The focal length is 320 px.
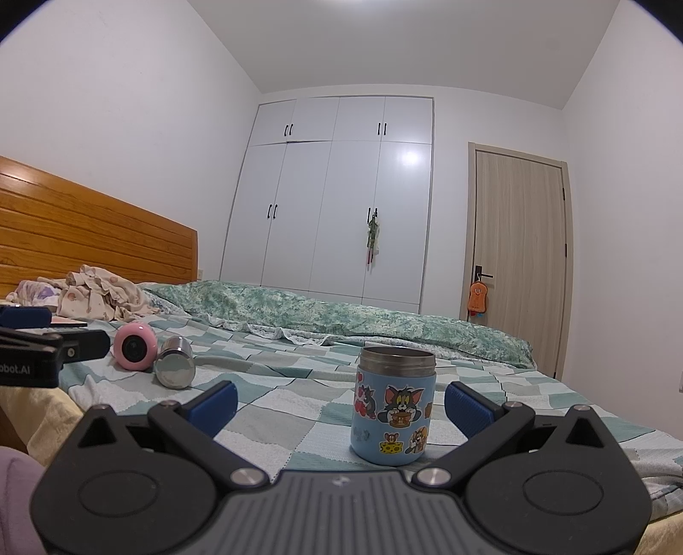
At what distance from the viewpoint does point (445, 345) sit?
1089mm

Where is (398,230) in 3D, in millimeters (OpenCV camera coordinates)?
(406, -582, 2367)

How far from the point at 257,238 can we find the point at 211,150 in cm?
88.4

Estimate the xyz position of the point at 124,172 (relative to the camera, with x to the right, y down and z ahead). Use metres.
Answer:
(-1.355, -0.826, 1.473)

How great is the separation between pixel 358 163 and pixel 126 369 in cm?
246.6

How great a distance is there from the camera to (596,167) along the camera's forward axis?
5.316 feet

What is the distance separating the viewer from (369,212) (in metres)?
2.42

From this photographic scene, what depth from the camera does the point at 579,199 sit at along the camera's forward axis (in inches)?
77.47

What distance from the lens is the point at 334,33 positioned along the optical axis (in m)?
1.86

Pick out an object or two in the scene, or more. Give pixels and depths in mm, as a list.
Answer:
- checked bedspread (298, 384): 567 mm
- pink cup (134, 346): 432 mm
- light blue cup (393, 405): 279 mm
- flask (173, 368): 408 mm

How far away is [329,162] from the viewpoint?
2.52 meters

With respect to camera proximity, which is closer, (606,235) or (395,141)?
(606,235)

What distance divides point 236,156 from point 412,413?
9.803 ft

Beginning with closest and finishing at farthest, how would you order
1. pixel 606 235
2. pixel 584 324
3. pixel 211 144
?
pixel 606 235, pixel 584 324, pixel 211 144

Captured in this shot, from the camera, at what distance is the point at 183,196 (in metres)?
2.07

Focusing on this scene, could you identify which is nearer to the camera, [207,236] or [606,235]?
[606,235]

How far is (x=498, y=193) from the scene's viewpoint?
2.21m

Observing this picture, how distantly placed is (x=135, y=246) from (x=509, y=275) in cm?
257.1
